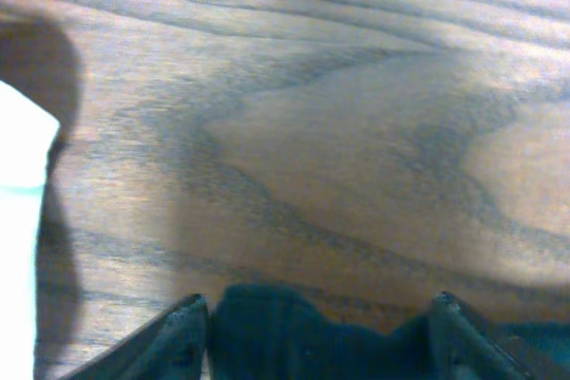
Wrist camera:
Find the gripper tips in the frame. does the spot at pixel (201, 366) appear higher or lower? lower
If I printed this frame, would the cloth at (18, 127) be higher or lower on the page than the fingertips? higher
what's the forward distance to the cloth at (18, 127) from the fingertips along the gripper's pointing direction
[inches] 0.7 in
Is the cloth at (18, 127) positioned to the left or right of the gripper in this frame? left
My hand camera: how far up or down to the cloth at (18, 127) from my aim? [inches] 1.9 in up
